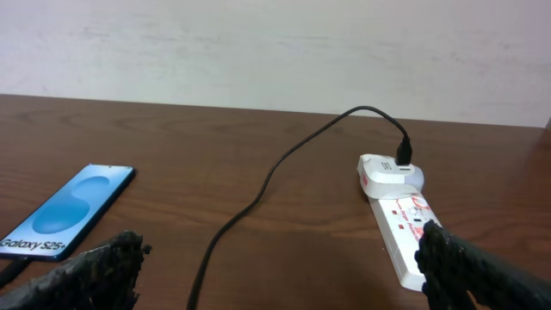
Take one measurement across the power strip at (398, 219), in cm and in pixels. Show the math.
Actual size: about 6.1 cm
Endpoints: (380, 227), (429, 207)
Size in the image = sqrt((429 - 380)^2 + (227 - 207)^2) = 53 px
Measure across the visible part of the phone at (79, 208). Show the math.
Actual size: about 15.4 cm
Endpoints: (24, 257), (128, 166)
Size in the image = sqrt((128 - 24)^2 + (257 - 166)^2) = 138 px
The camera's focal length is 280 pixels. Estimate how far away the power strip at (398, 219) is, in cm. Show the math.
Distance from the camera = focal length * actual size / size in the image = 280 * 6.1 / 53 = 32.2 cm
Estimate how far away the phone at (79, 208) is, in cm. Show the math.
Distance from the camera = focal length * actual size / size in the image = 280 * 15.4 / 138 = 31.2 cm
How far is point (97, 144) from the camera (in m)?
0.47
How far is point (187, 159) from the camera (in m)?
0.44
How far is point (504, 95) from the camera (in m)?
0.58
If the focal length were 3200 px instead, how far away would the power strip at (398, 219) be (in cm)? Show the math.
Distance from the camera = focal length * actual size / size in the image = 3200 * 6.1 / 53 = 368.3 cm
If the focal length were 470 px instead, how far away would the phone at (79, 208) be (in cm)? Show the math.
Distance from the camera = focal length * actual size / size in the image = 470 * 15.4 / 138 = 52.4 cm
